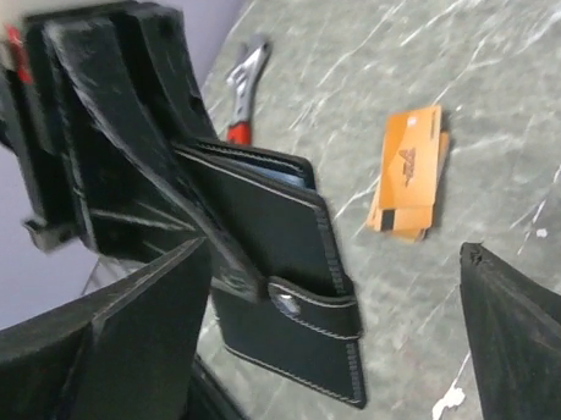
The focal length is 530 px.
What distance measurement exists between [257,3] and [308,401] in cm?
49.4

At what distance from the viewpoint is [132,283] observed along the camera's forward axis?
0.377 ft

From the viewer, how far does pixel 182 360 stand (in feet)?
0.43

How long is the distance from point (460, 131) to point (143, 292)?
0.35 m

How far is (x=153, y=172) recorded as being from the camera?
0.682 feet

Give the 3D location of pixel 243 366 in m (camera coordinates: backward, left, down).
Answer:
(-0.516, 0.033, 0.148)

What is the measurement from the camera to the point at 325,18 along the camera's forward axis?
1.881ft

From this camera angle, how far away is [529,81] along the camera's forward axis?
372 mm

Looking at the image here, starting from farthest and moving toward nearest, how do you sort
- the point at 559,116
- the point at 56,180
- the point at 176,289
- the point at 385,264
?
1. the point at 385,264
2. the point at 559,116
3. the point at 56,180
4. the point at 176,289

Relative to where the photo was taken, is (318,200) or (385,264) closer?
(318,200)

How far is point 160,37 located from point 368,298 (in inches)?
11.10

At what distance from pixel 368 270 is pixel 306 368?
8.90 inches

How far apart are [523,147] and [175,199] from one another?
0.27 m

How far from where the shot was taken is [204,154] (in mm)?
207

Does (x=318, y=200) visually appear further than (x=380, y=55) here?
No

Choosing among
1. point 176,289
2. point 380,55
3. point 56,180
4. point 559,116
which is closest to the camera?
point 176,289

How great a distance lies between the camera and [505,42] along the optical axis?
0.40 m

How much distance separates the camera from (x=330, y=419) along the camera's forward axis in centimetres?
42.6

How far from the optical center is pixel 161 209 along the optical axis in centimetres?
22.6

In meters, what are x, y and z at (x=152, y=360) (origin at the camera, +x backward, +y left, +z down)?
(-0.113, 0.025, 0.030)

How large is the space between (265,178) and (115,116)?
65mm

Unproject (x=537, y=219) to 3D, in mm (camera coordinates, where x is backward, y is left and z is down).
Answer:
(-342, -175, 7)

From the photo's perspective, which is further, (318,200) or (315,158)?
(315,158)
